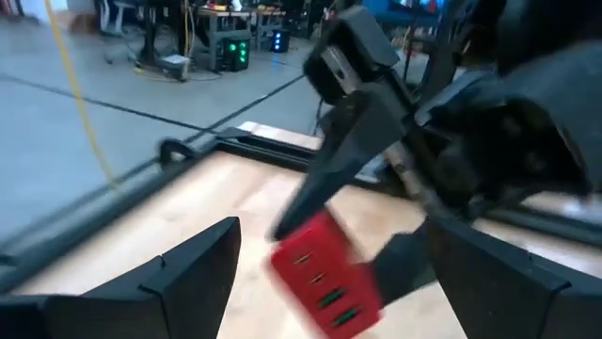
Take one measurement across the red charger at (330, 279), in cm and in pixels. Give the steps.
Actual size: about 2.9 cm
Edge pixels: (300, 302), (359, 258)
Size in the image = sqrt((359 - 300)^2 + (302 - 258)^2) = 74 px
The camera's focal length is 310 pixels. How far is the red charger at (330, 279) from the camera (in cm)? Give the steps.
Depth = focal length * actual size / size in the image = 310 * 2.9 / 74 = 12.1 cm
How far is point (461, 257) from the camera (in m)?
0.084
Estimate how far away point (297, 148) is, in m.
0.630
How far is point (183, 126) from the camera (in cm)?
271.1
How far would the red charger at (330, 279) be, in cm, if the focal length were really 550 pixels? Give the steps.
Depth = focal length * actual size / size in the image = 550 * 2.9 / 74 = 21.6 cm
